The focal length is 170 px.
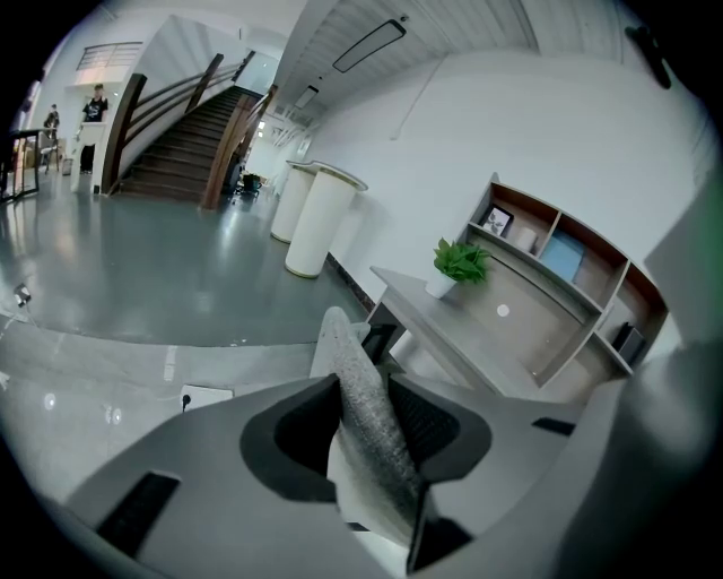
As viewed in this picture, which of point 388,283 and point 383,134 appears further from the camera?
point 383,134

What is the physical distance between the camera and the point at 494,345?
0.51m

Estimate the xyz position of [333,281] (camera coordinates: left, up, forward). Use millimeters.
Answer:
(232, 79, 1401)

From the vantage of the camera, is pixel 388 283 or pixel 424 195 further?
pixel 424 195

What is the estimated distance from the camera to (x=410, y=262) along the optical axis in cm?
100.6

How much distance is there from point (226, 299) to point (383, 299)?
723 millimetres

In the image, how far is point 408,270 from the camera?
3.337 feet

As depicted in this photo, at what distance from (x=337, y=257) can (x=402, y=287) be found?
1.17m

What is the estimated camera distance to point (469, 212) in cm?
74.5

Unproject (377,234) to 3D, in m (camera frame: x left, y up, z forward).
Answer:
(-0.120, 0.418, 1.234)

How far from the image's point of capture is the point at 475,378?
1.074ft

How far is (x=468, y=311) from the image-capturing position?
0.73 metres

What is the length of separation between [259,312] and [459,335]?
0.81 meters

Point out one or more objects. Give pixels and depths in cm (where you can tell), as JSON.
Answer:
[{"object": "staircase", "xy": [181, 143]}, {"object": "small green plant", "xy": [459, 261], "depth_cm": 58.1}, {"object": "wooden shelf", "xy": [615, 284]}]

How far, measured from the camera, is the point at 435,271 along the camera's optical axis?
63.0cm

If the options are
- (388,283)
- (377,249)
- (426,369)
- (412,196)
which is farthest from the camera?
(377,249)

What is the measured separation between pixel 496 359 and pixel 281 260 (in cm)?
141.5

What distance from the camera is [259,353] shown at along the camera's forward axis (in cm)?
58.3
